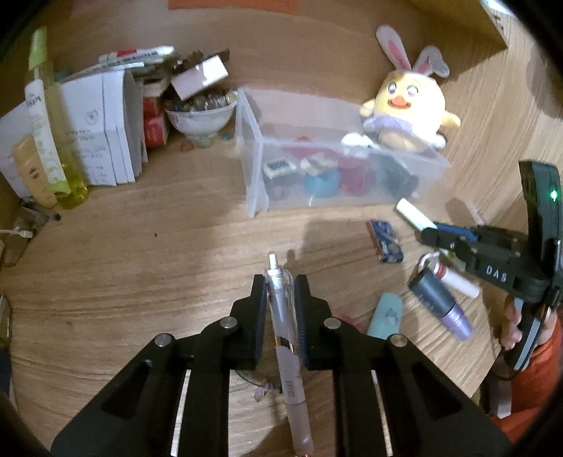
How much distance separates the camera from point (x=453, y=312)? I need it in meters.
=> 0.130 meters
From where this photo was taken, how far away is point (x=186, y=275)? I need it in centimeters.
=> 14.8 centimeters
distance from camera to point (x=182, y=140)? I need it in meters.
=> 0.274 meters
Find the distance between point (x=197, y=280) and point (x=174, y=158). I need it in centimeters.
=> 17.8 centimeters
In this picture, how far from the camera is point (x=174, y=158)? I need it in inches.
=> 9.6 inches
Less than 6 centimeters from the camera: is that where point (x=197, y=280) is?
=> no
